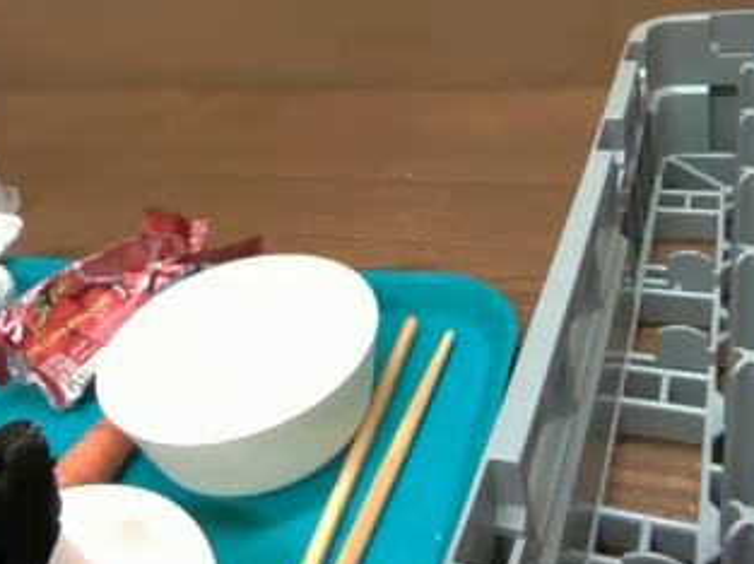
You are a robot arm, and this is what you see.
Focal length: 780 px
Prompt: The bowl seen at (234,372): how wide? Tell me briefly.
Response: 4.4 inches or so.

